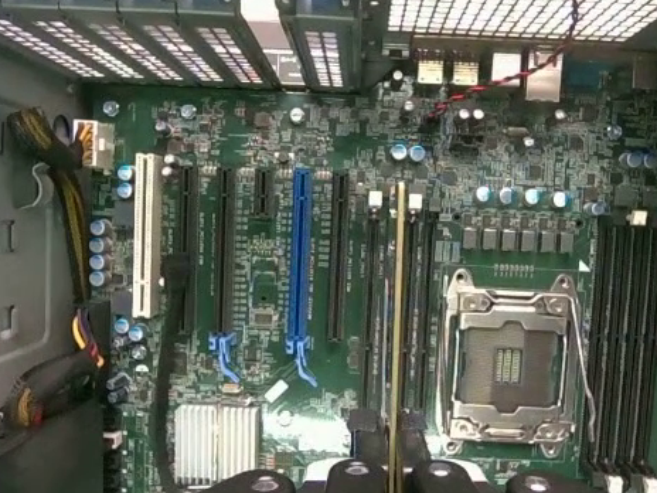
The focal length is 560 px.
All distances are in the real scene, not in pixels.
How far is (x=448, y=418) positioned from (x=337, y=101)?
184 millimetres

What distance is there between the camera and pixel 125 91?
309 mm

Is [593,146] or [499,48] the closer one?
[499,48]

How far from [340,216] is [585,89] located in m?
0.15

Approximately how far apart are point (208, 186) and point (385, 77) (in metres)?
0.11

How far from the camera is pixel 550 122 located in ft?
0.97

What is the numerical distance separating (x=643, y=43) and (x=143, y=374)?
30.7cm

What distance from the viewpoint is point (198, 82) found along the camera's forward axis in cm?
30.0

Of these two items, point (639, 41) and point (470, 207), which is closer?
point (639, 41)

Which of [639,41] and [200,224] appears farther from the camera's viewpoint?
[200,224]

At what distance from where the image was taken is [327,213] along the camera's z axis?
1.000 feet

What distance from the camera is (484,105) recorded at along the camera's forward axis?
0.30 metres

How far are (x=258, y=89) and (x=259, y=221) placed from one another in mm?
71

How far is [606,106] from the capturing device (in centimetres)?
29.4

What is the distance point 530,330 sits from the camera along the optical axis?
29.8 cm

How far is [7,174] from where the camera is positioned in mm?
253

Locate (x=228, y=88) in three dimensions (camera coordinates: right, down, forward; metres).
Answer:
(-0.054, -0.085, 0.307)

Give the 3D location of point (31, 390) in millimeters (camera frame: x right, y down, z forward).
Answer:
(-128, 62, 246)

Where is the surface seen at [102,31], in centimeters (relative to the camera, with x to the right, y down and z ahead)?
(-8.7, -8.3, 22.2)

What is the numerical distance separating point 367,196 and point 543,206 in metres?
0.10

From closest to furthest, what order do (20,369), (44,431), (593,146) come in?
1. (44,431)
2. (20,369)
3. (593,146)

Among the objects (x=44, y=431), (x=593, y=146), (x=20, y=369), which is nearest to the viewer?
(x=44, y=431)

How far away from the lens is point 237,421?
0.31 meters
